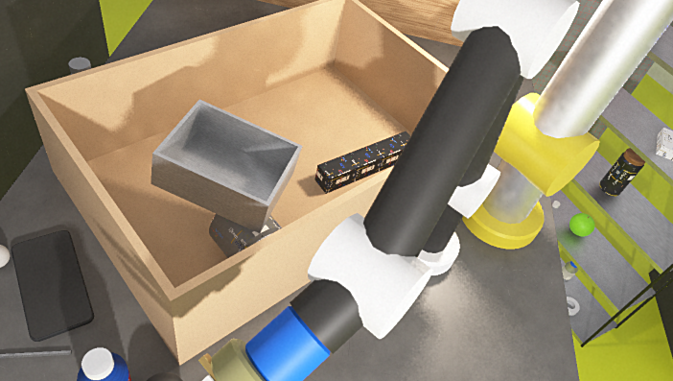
Looking through the camera, the bin @ [227, 161] is about 813 millimeters away.
In the depth comparison of point [116, 120] and the phone @ [51, 285], the closer one is the phone @ [51, 285].
Comparing how far point [204, 5] and the hex key @ [25, 354] are from the camera, the nearer is the hex key @ [25, 354].
In this image, the depth of point [448, 171] is roughly 466 millimeters.
Point [209, 327] has a depth from the camera of 692 millimeters.
From the lens, point [334, 136] is about 1027 millimeters away.
